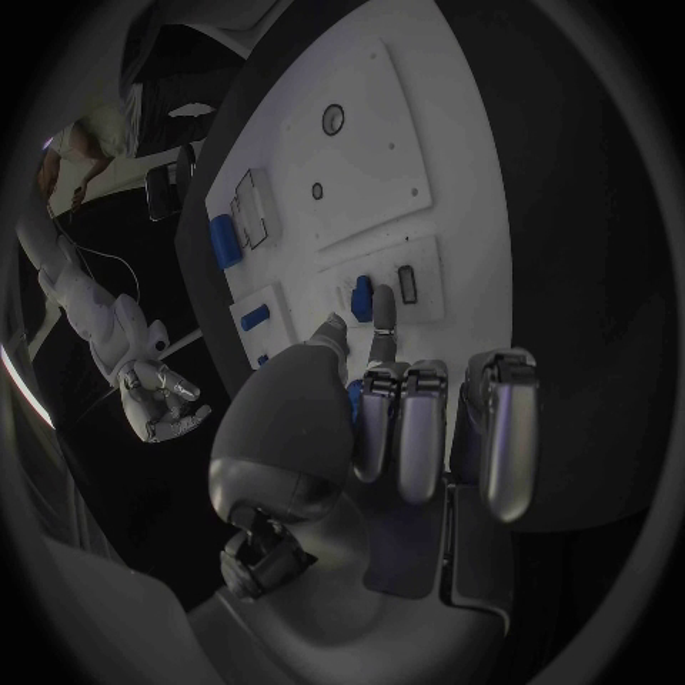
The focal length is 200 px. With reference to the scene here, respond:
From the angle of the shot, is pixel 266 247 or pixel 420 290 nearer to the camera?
pixel 420 290

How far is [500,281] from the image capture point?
0.349 feet

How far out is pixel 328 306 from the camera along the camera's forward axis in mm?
185

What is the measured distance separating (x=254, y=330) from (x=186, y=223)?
0.344m

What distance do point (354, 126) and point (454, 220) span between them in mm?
91

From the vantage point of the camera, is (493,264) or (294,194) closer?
(493,264)

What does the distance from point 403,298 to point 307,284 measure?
103 millimetres

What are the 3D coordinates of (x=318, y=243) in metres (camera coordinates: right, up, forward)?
(-0.024, 0.071, 0.165)

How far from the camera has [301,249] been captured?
18.6 centimetres

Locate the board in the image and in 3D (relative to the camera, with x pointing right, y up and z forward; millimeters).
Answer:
[425,287], at (58, 32, 130)

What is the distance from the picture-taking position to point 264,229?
0.177 m

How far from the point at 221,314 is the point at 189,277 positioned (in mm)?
201

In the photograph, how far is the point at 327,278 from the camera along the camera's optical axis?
17.4 centimetres

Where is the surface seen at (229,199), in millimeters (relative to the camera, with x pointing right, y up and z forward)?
(-165, 164, 219)

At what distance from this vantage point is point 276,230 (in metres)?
0.186

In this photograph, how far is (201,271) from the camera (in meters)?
0.364

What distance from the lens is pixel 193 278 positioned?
40.9 cm
